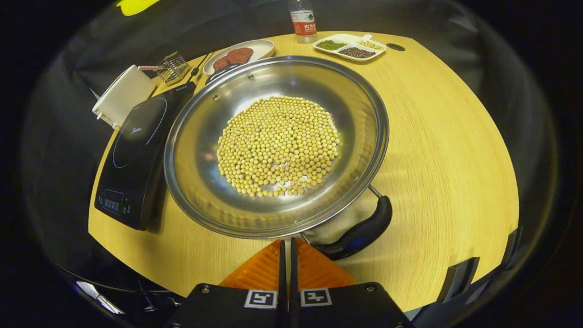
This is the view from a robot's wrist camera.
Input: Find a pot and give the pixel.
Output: x=276, y=144
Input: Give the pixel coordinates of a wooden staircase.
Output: Not in frame.
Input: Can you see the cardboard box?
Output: Nope.
